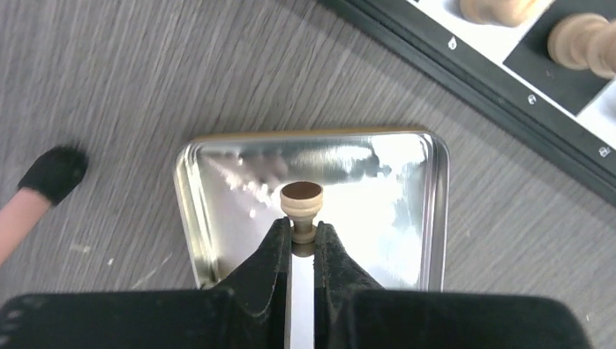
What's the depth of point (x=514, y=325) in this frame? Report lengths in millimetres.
approx. 32 millimetres

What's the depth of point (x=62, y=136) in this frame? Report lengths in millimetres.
approx. 182 millimetres

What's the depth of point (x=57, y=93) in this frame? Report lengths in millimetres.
approx. 173 millimetres

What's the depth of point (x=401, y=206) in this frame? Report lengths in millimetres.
approx. 178 millimetres

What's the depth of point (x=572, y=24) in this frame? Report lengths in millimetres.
approx. 119 millimetres

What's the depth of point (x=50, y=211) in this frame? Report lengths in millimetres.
approx. 200 millimetres

